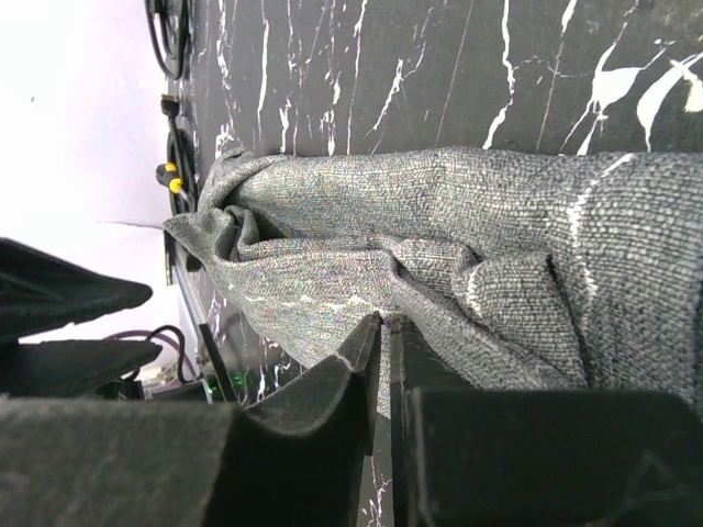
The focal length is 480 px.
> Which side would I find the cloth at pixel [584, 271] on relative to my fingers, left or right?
right
